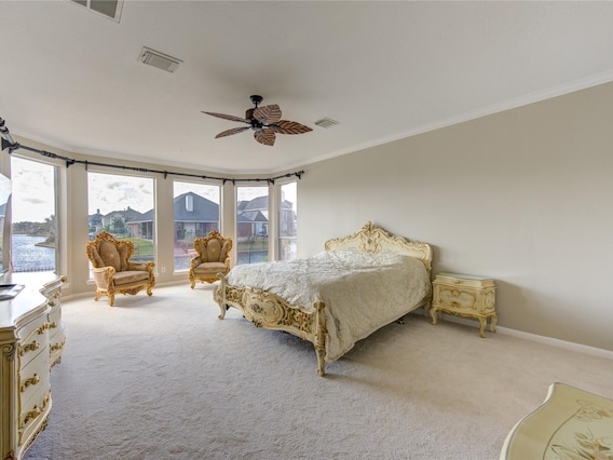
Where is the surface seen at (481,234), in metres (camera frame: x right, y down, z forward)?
(2.23, 0.06, 3.54)

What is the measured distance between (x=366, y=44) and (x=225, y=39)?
1107 millimetres

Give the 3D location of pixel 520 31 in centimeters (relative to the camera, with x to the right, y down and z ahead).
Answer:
(161, -150, 211)

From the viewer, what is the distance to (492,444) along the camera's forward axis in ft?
5.39

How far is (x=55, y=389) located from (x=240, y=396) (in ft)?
4.89

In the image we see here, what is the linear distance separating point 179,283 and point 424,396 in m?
5.29

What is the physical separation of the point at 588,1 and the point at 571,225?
2041 millimetres

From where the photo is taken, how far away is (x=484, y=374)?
241cm

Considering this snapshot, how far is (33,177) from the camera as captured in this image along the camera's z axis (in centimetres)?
405

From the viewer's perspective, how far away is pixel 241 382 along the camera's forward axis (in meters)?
2.22

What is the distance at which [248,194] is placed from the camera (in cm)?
678

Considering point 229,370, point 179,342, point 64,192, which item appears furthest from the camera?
point 64,192

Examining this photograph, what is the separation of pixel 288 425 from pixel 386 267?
219 centimetres

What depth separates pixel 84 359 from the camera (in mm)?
2523

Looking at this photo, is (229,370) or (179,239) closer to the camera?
(229,370)

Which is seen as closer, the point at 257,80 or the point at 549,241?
the point at 257,80

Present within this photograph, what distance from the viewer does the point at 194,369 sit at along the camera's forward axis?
239cm

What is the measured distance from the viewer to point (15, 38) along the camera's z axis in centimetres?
193

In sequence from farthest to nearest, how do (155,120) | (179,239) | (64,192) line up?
(179,239) > (64,192) > (155,120)

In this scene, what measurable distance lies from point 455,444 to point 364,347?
1323 millimetres

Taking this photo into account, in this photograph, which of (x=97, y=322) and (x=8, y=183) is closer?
(x=8, y=183)

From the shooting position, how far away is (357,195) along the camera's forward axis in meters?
4.91

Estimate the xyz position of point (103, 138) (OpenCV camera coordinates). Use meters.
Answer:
(-3.28, -1.47, 4.15)
